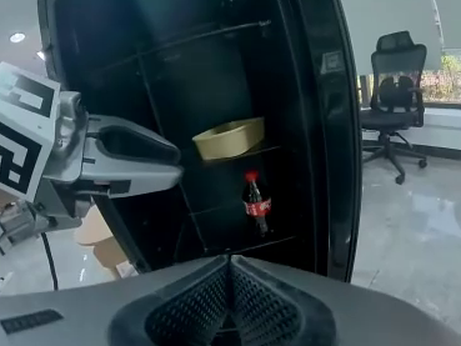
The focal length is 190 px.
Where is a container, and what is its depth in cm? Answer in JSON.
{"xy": [229, 139], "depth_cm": 32.8}
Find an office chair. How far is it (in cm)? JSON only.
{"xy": [397, 96], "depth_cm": 120.8}
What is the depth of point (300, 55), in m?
0.205
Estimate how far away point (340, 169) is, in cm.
22.9
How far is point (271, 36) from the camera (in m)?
0.235
